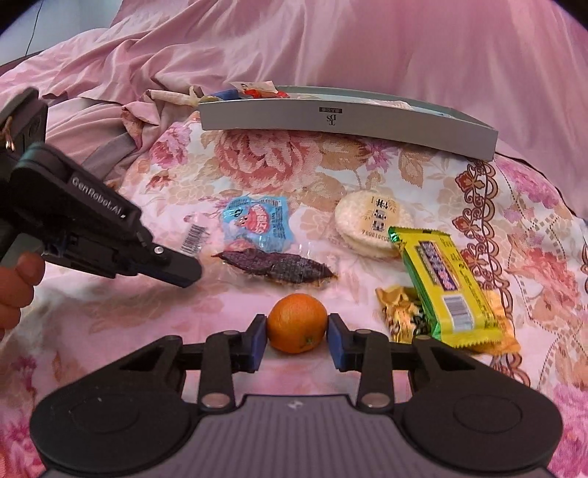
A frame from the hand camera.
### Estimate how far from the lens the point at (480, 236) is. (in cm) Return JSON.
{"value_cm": 22.1}

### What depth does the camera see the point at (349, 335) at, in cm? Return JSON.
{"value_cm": 10.3}

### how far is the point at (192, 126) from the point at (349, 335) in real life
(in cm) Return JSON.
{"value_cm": 37.0}

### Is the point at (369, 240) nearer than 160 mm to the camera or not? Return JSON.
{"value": false}

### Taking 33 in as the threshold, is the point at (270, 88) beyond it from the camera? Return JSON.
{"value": false}

